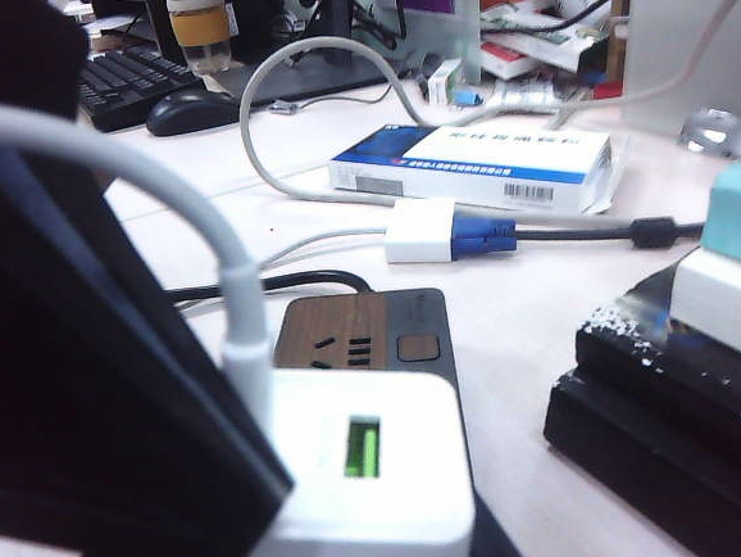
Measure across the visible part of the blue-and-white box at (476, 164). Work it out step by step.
Actual span ~ 19.8 cm
Opposite edges: (341, 153), (610, 175)
Span in the image = sqrt((610 - 341)**2 + (175 - 153)**2) = 270 px
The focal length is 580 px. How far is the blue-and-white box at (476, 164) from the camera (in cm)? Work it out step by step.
Distance = focal length * actual span / span in the image = 580 * 19.8 / 270 = 42.5 cm
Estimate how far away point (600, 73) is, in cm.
61.3
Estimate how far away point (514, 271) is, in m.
0.327
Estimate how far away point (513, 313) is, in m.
0.293
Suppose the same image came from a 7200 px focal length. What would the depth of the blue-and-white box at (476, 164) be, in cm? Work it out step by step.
Distance = focal length * actual span / span in the image = 7200 * 19.8 / 270 = 528.0 cm
